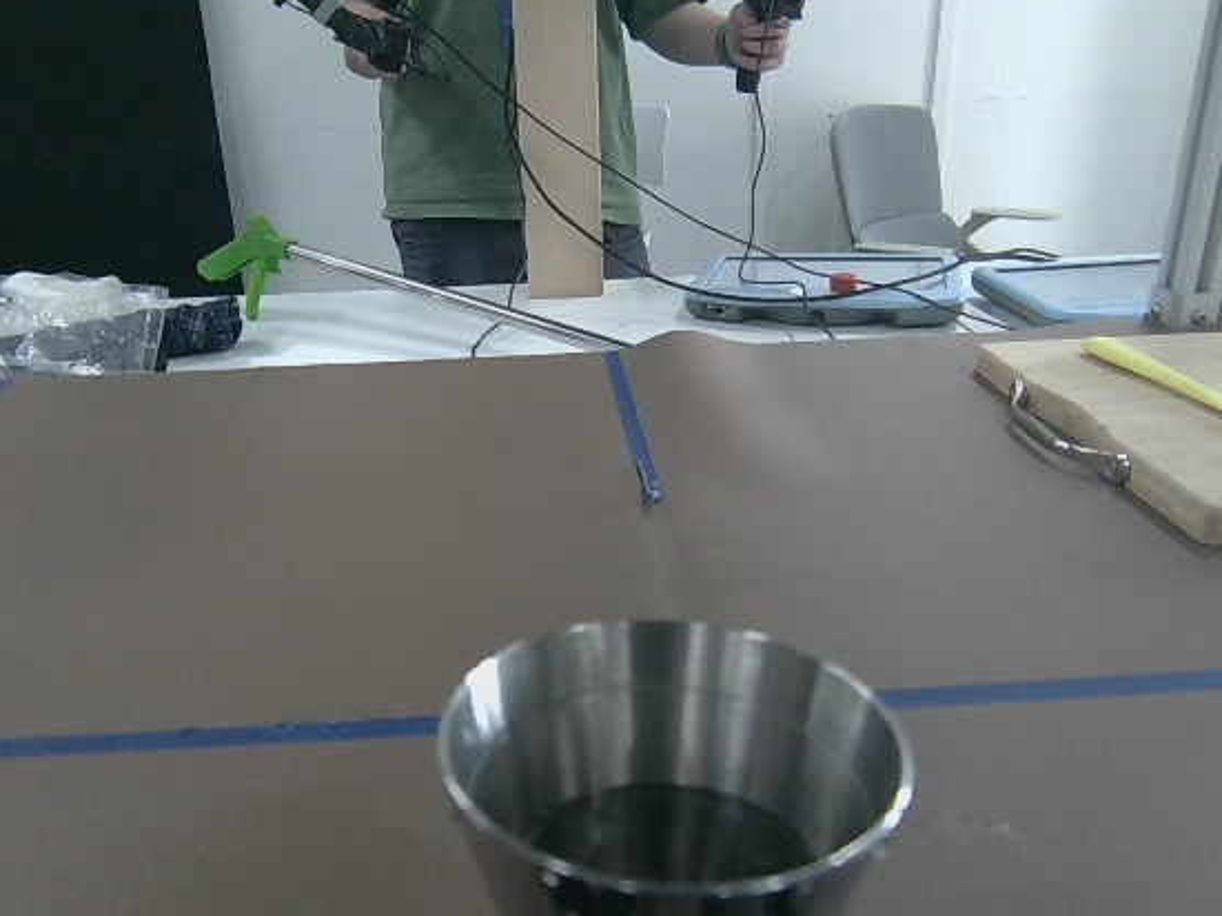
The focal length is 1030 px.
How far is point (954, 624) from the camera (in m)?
0.37
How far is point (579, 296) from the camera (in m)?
1.27
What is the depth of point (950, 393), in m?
0.59
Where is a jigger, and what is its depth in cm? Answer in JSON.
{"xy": [677, 795], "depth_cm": 23.3}
